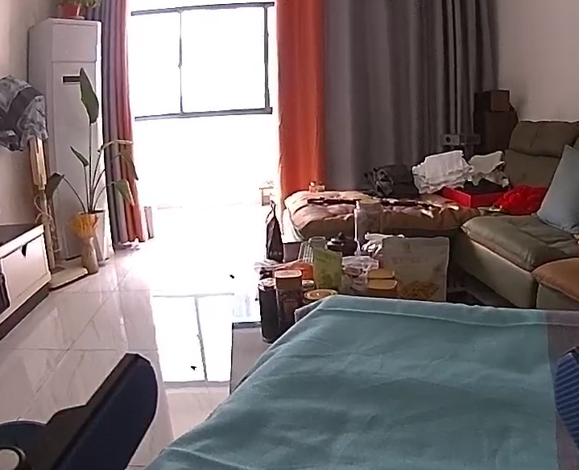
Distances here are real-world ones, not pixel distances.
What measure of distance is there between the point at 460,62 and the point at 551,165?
143.0 centimetres

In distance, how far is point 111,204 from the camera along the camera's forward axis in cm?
340.1

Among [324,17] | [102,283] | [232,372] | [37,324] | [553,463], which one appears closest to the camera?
[553,463]

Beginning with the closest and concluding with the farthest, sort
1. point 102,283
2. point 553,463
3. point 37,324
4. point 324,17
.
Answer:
point 553,463 < point 37,324 < point 102,283 < point 324,17

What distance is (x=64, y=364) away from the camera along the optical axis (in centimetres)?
183.7

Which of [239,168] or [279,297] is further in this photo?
[239,168]

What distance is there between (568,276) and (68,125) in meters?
2.942

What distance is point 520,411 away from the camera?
0.281 m

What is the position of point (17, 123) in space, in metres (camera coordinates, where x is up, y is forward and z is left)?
(0.640, 2.617, 1.662)

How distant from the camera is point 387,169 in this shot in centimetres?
314.9

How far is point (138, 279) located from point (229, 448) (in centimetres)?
277.1

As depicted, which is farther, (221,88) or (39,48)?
(221,88)

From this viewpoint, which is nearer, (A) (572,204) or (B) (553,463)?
(B) (553,463)

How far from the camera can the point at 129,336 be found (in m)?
2.113

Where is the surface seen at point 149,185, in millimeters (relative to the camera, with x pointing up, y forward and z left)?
(375, 3760, 1099)

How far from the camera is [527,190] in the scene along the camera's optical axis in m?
2.429

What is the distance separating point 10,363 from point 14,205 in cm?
130.7

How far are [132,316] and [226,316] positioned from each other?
1.562 feet

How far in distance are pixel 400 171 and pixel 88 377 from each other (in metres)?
2.245

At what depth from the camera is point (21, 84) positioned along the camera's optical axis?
8.699 ft

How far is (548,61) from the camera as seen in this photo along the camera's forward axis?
2.806m

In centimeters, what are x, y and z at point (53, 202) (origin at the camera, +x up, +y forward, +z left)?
(19.4, 294.1, 153.0)

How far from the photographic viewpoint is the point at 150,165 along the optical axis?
373.6cm
